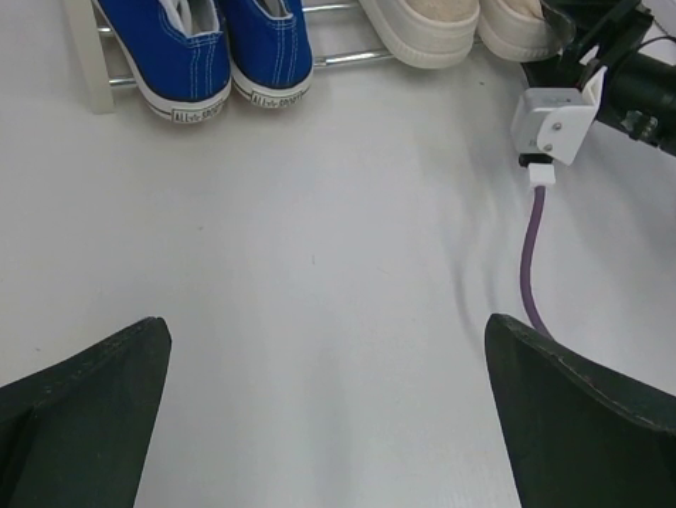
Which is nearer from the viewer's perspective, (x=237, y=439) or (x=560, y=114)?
(x=237, y=439)

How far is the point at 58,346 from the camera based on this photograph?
1.155 ft

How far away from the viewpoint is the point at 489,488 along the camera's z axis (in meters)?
0.360

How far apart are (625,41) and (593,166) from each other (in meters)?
0.126

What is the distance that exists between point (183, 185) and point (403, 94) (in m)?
0.218

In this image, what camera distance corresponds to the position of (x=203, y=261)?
0.397 meters

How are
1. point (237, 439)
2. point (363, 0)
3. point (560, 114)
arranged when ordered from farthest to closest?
point (363, 0), point (560, 114), point (237, 439)

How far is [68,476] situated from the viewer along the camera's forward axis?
0.302 ft

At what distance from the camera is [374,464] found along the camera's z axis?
1.162 ft

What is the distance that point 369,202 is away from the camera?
1.465ft

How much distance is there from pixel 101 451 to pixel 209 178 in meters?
0.344

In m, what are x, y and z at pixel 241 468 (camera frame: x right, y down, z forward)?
(-0.060, 0.133, 0.339)

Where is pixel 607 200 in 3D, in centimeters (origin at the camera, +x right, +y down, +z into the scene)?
(23.7, -4.7, 49.2)

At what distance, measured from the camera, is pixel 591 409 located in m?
0.090

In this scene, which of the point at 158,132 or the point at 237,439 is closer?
the point at 237,439

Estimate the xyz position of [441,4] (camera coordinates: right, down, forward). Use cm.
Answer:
(8.1, -19.6, 43.8)

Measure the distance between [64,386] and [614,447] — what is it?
89mm

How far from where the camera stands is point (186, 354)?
365 millimetres

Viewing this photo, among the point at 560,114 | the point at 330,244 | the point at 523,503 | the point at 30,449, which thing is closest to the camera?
the point at 30,449

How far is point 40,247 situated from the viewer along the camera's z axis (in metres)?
0.380

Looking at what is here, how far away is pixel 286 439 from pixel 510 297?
20.2 centimetres

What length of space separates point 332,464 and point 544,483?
0.259m

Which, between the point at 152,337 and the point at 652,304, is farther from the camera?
the point at 652,304
